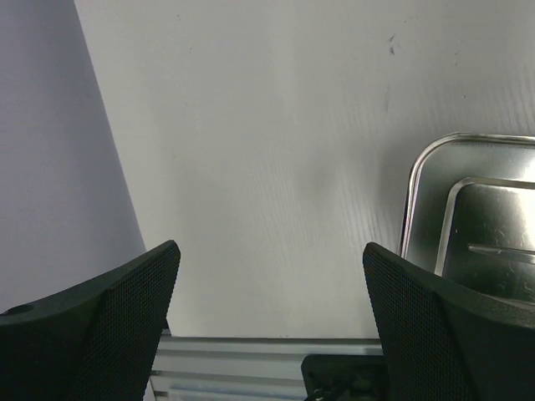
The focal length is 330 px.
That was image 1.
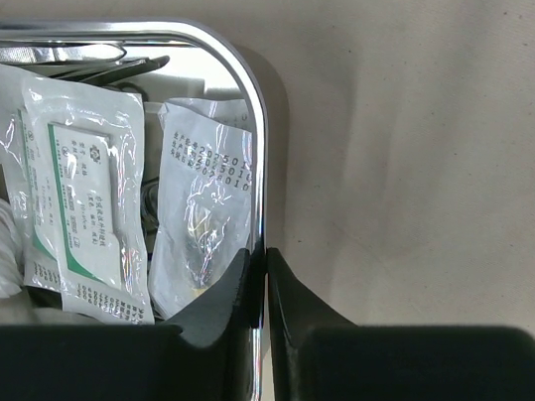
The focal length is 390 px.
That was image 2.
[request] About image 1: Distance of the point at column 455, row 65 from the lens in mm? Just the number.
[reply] 225
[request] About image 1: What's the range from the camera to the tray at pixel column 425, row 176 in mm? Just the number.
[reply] 247
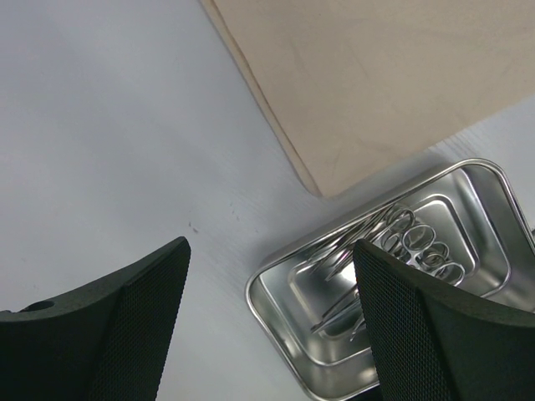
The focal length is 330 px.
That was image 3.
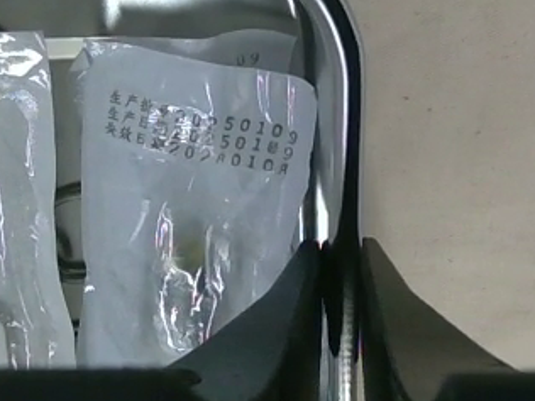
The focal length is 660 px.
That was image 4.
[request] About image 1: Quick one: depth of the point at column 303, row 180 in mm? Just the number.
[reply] 284
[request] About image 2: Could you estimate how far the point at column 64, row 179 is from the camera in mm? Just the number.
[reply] 172
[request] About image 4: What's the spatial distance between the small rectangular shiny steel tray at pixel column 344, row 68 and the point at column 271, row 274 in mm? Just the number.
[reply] 51
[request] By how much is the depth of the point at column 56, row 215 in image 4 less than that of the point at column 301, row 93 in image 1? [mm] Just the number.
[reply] 103
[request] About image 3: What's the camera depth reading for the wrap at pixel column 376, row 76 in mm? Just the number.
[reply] 281
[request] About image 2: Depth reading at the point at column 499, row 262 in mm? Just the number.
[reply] 138
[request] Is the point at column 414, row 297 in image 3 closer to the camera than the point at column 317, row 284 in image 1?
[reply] Yes
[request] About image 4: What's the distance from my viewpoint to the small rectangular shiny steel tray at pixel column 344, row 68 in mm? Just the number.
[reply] 147
